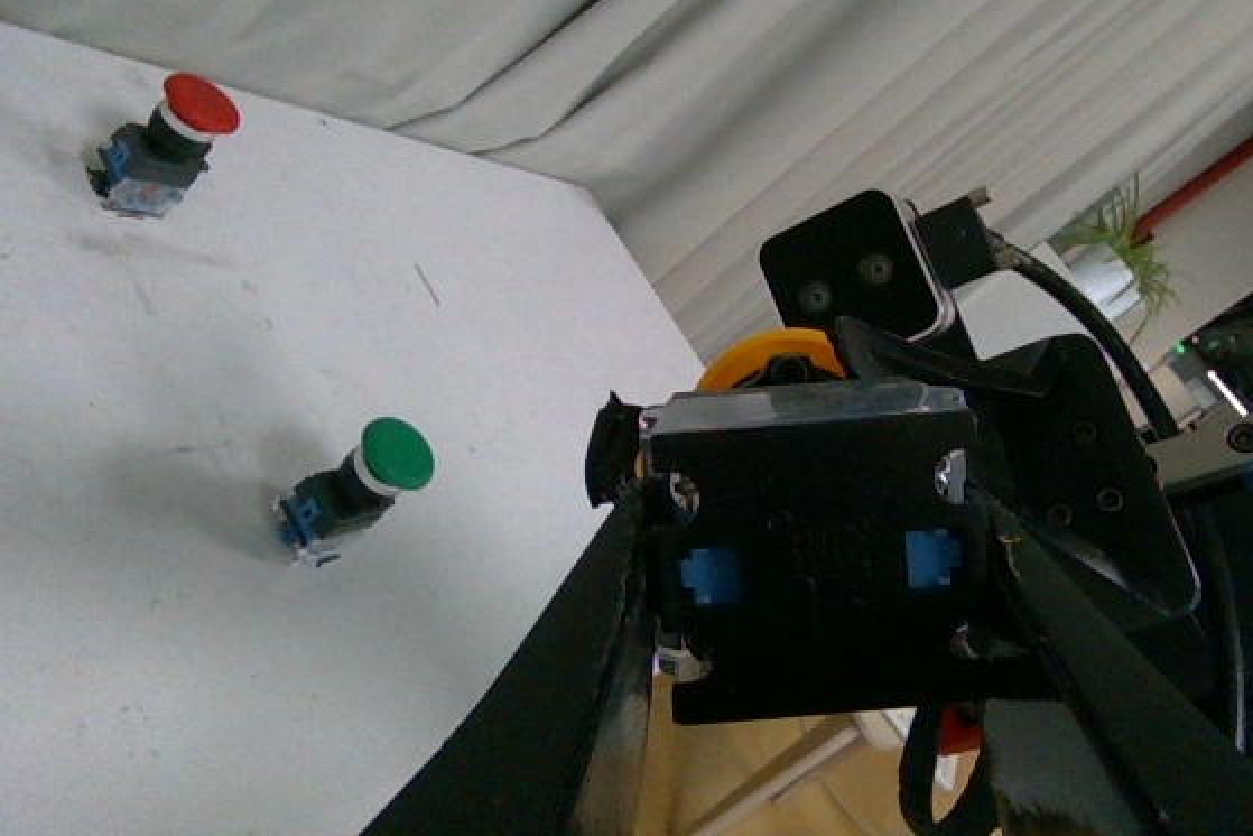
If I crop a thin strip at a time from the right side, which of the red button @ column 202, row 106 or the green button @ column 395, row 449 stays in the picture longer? The red button
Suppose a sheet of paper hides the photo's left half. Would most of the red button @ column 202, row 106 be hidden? Yes
